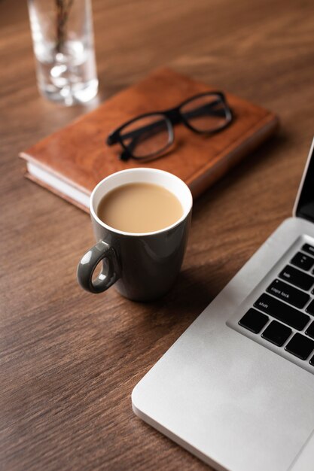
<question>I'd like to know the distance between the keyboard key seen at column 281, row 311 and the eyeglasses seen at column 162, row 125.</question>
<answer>256 mm.</answer>
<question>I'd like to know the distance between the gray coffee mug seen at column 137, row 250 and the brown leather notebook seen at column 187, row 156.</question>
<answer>177 mm.</answer>
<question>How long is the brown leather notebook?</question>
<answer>239 mm.</answer>
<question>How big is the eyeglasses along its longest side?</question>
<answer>123 mm.</answer>
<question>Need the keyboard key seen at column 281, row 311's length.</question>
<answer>42 mm.</answer>
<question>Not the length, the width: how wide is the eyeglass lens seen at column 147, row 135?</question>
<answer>48 mm.</answer>
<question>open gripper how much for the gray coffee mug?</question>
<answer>73 mm.</answer>
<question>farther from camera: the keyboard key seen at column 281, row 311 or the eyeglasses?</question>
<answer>The eyeglasses.</answer>
